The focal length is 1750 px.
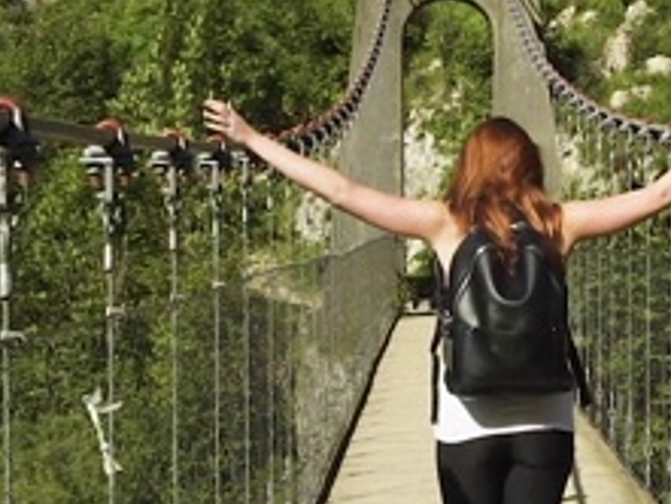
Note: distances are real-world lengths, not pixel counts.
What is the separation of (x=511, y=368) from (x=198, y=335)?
307 cm

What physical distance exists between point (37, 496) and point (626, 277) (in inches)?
160

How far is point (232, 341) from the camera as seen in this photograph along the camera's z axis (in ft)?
19.2

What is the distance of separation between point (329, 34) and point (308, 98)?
1.23m

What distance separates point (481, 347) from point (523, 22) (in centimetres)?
1655

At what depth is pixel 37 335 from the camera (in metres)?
2.53

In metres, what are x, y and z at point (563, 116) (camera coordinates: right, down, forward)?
(2.66, -1.58, 20.44)

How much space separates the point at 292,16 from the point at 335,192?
68.1 feet

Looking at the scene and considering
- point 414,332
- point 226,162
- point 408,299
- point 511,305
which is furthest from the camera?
point 408,299

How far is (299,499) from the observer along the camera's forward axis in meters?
6.88

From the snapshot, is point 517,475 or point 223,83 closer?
point 517,475

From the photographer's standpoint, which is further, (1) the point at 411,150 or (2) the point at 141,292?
(1) the point at 411,150

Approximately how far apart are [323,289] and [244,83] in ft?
44.1

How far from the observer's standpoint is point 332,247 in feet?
56.2

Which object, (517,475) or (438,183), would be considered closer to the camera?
(517,475)

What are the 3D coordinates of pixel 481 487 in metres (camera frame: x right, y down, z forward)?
(0.27, 0.43, 3.21)

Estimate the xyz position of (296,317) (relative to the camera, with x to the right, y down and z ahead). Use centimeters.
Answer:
(-17, 29, 775)

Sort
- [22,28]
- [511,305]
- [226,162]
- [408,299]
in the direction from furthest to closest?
1. [22,28]
2. [408,299]
3. [226,162]
4. [511,305]

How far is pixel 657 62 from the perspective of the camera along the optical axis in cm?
1863

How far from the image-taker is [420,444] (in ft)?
29.4

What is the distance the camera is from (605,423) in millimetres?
9157

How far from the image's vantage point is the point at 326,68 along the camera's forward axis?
23356 millimetres

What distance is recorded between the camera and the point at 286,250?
1426cm
